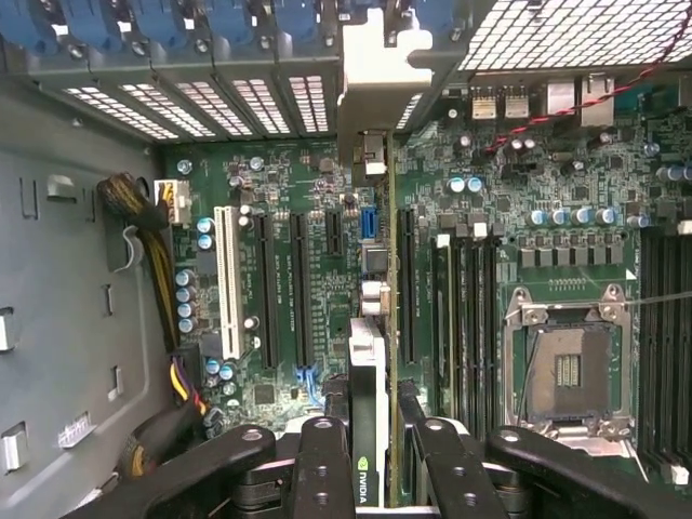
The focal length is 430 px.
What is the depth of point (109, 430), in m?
0.189
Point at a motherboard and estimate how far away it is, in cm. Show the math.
Location: (515, 297)
Opposite edges: (177, 282), (646, 276)
Span in the image = sqrt((646 - 177)**2 + (282 - 276)**2) = 469 px
Actual span ~ 27.4 cm
Distance from the camera = focal length * actual span / span in the image = 430 * 27.4 / 469 = 25.1 cm
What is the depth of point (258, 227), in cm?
23.7
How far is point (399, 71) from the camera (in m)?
0.108
